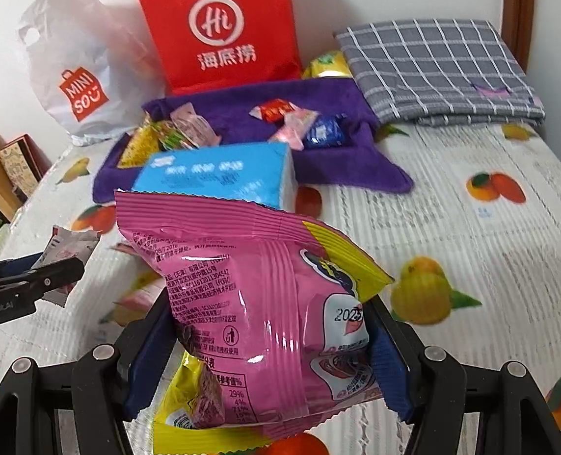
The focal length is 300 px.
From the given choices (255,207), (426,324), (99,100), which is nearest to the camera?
(255,207)

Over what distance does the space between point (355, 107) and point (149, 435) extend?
0.41m

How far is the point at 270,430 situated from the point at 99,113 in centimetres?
55.1

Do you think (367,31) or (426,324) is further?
(367,31)

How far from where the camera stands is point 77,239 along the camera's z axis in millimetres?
213

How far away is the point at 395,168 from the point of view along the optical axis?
11.58 inches

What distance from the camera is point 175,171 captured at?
27.5 cm

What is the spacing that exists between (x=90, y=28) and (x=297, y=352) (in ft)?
1.75

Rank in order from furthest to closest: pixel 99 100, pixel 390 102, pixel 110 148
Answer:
pixel 110 148 → pixel 99 100 → pixel 390 102

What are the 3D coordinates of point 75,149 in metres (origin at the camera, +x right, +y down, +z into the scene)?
(-0.420, -0.156, 0.504)

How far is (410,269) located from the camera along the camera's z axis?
0.776 feet

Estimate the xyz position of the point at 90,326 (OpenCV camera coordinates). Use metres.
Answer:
(-0.180, 0.096, 0.236)

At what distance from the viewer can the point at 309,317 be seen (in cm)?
8.2

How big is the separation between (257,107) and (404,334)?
0.40m

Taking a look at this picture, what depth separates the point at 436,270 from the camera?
231 millimetres

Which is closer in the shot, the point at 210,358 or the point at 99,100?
the point at 210,358

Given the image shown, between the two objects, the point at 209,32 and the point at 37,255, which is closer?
the point at 37,255

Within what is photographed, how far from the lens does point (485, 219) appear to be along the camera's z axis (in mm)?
254

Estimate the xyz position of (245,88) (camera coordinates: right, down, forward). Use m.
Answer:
(-0.056, -0.225, 0.453)

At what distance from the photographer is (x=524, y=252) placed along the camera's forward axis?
219mm

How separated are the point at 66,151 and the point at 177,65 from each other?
0.31m

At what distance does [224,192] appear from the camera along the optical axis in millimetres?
247

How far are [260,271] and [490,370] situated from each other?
0.253ft
